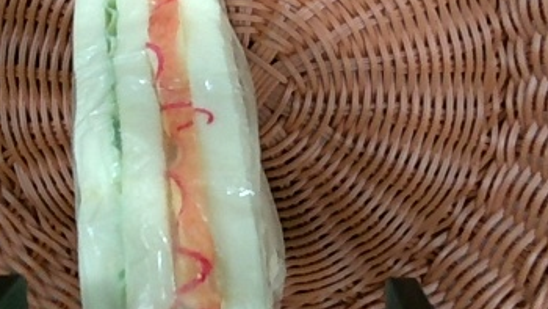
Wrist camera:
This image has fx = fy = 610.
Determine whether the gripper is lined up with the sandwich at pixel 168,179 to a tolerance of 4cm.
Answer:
yes
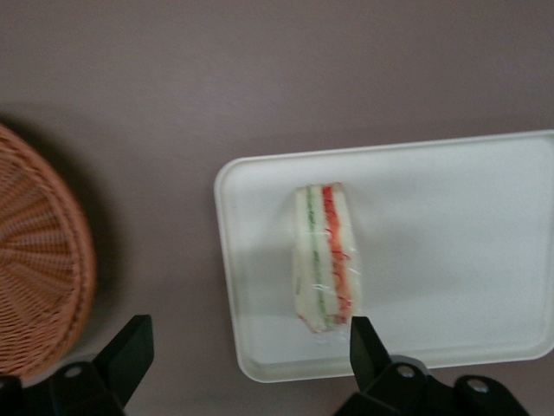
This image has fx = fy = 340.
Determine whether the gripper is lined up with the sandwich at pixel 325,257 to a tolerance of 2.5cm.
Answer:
no
